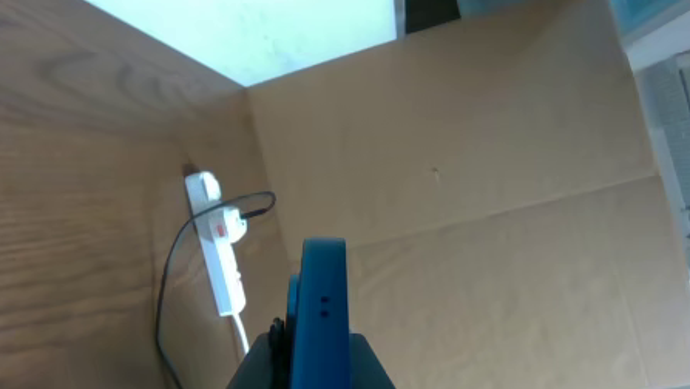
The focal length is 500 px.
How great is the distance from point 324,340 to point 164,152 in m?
0.638

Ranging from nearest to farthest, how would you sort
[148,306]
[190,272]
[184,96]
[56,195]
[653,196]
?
[56,195] → [148,306] → [190,272] → [184,96] → [653,196]

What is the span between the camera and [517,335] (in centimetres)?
103.8

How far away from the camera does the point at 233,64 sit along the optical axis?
91.6 cm

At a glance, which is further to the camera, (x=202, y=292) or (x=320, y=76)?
(x=320, y=76)

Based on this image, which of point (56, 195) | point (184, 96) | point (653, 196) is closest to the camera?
point (56, 195)

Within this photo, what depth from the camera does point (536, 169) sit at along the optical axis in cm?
101.8

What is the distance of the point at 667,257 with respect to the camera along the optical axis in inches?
38.71

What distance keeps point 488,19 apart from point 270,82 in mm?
472

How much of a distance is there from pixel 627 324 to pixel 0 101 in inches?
42.50

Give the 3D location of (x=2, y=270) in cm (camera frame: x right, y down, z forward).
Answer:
(-25.3, 5.7, 35.4)

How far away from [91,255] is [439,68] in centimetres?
78.7

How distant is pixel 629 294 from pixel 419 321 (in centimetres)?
40.6

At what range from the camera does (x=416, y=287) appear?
1.069m

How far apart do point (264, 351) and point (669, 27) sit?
2.588 m

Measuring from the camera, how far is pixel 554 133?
1.007 meters

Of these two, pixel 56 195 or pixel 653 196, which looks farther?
pixel 653 196

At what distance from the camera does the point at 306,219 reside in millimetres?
1100

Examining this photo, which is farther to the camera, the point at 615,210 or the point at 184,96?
the point at 615,210

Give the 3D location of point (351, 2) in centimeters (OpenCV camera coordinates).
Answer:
(0.8, -29.7, 76.9)

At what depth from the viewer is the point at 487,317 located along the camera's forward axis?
3.437 ft

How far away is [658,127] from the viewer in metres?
3.102

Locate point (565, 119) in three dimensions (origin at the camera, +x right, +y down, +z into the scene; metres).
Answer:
(0.430, -0.147, 1.002)
